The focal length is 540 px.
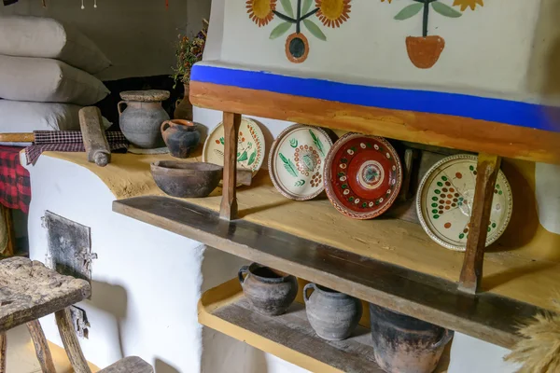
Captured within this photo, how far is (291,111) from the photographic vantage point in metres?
1.39

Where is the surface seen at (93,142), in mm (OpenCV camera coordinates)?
(-701, -167, 2027)

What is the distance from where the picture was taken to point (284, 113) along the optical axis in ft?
4.62

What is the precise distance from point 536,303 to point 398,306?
31 centimetres

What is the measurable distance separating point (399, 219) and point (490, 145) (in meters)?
0.54

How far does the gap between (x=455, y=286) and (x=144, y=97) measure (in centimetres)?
143

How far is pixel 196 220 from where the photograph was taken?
1592mm

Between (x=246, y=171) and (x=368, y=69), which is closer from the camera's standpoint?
(x=368, y=69)

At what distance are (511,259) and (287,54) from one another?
790 mm

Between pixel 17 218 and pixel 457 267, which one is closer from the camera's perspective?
pixel 457 267

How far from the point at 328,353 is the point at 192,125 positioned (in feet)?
3.36

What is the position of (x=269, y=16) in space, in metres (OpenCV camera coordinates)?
(-0.03, -0.44, 1.40)

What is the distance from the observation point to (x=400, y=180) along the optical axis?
1.54m

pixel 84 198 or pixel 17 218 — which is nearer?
pixel 84 198

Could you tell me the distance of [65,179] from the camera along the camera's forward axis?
2020mm

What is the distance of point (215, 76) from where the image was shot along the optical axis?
4.96 feet

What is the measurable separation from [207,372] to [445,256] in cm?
93

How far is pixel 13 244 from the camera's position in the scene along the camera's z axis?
2.55 metres

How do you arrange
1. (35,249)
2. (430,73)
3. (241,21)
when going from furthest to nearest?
1. (35,249)
2. (241,21)
3. (430,73)

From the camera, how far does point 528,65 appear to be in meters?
1.06

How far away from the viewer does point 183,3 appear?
310 cm

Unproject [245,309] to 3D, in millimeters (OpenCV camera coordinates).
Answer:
(-113, 395, 1733)

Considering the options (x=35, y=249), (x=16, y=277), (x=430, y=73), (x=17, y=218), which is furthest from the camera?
(x=17, y=218)
